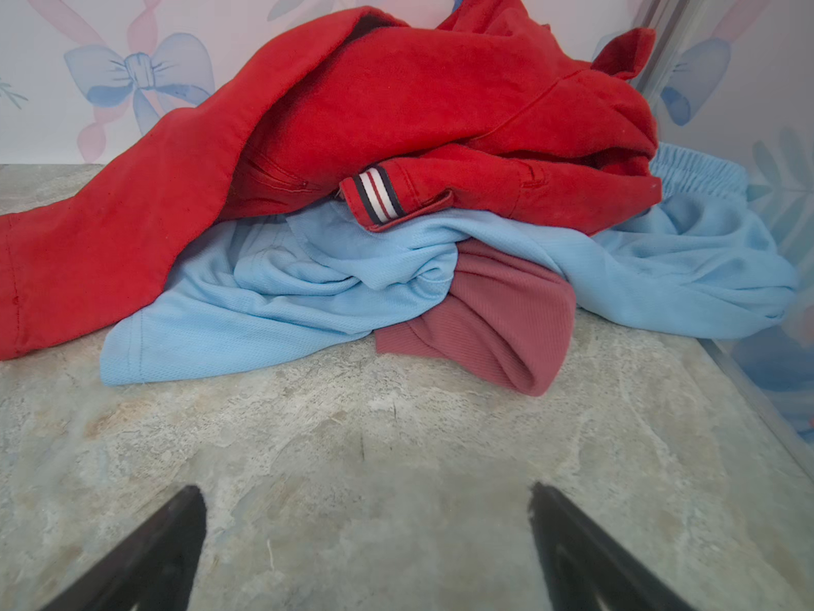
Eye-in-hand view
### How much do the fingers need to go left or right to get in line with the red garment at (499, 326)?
7.4cm right, roughly.

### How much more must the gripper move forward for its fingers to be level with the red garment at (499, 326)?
11.0cm or so.

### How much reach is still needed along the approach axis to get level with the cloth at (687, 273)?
Around 15.9cm forward.

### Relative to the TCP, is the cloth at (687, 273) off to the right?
yes

